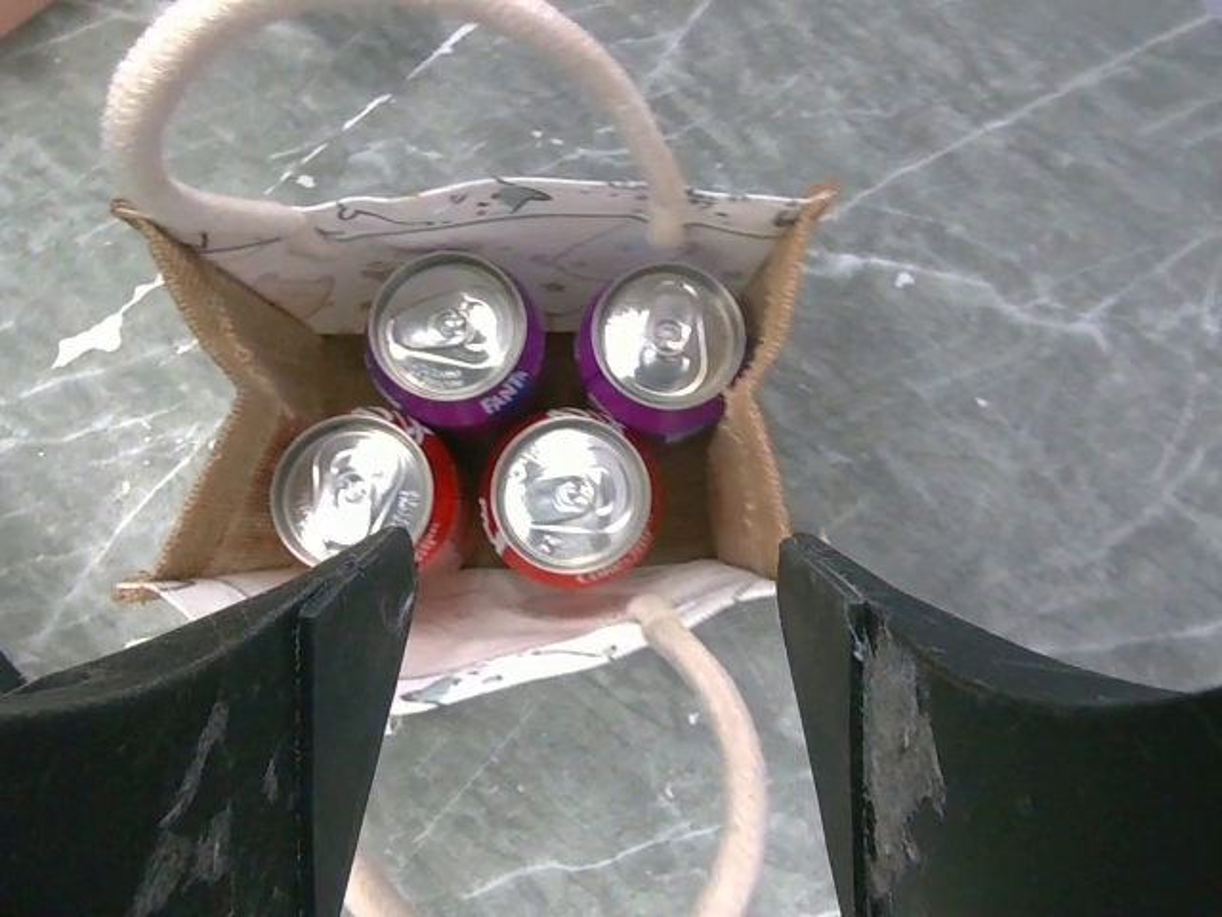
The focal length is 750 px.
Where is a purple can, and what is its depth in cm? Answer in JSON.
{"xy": [455, 329], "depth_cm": 26.3}
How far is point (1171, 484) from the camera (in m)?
0.395
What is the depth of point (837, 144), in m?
0.406
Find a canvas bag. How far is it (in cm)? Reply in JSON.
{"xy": [273, 281], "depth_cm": 27.9}
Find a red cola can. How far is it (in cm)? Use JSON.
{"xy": [569, 495], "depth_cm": 25.7}
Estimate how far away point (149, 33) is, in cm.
13.7
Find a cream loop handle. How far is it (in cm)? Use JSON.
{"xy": [142, 151], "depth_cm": 15.2}
